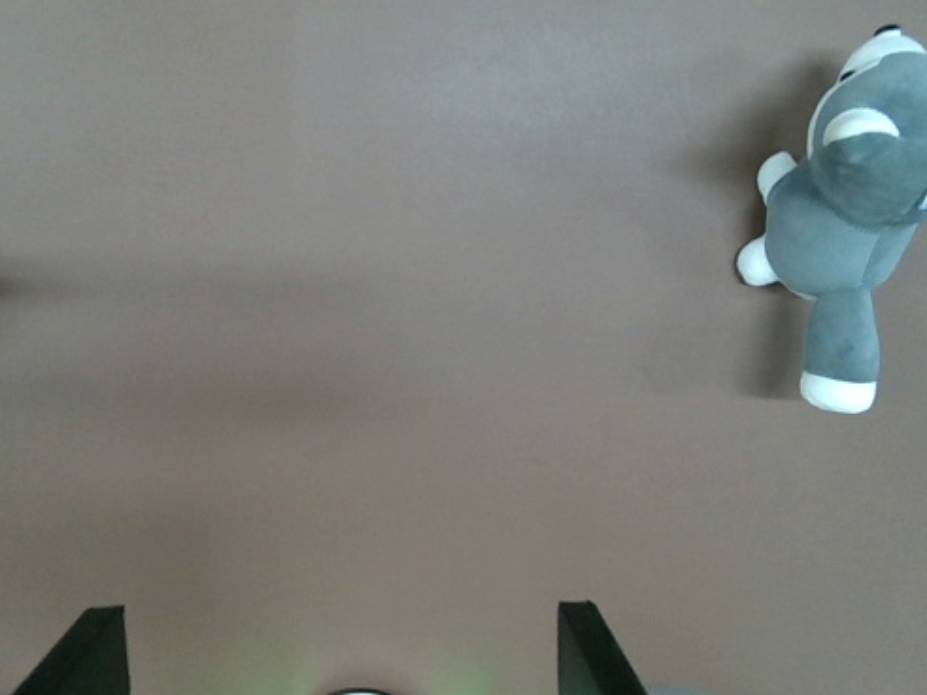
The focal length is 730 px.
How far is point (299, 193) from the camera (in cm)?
62.9
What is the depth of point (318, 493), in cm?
69.8
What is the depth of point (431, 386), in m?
0.67
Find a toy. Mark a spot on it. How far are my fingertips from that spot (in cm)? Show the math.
Where the fingertips would meet: pixel (343, 614), depth ≈ 16.4 cm
Toy: pixel (901, 129), depth ≈ 46.6 cm
Ahead = object depth − fingertip depth = 46.6 − 16.4 = 30.2 cm
Right of the fingertips ≈ 33.9 cm
Down from the fingertips ≈ -20.1 cm
Total distance = √(ahead² + right² + down²) = √(30.2² + 33.9² + (-20.1)²) = 49.7 cm
